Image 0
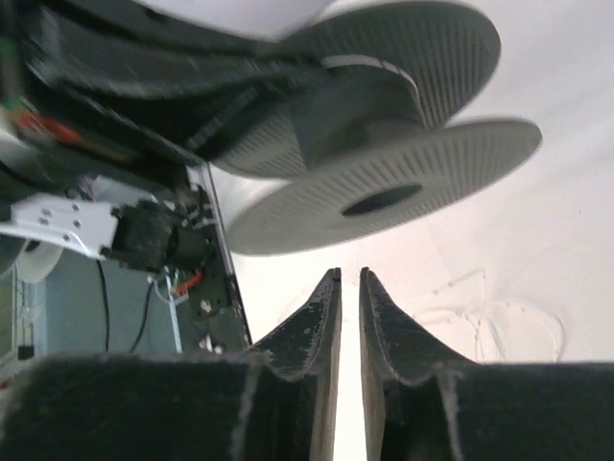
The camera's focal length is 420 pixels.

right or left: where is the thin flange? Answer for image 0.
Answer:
right
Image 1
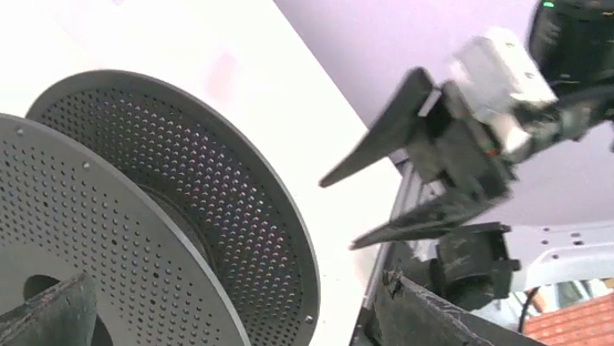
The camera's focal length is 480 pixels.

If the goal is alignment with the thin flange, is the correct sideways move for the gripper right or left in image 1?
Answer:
left
